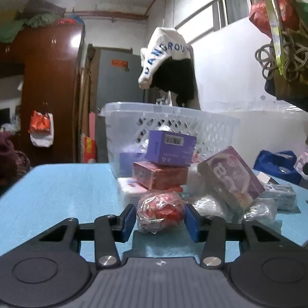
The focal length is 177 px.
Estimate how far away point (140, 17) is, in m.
2.290
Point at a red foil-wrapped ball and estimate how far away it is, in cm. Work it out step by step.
Location: (160, 212)
Endpoints: (136, 211), (184, 211)
Apparent size = 184 - 136 = 48 px
Actual size ≈ 3.8 cm
Depth = focal length × actual size / apparent size = 177 × 3.8 / 48 = 14.0 cm
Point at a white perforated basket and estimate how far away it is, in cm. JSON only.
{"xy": [207, 128], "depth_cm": 31.1}
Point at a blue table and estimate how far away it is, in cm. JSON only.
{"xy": [53, 189], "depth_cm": 23.7}
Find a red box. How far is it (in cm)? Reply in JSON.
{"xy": [159, 175], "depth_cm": 19.5}
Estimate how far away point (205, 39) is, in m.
1.145
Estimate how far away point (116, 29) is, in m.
2.363
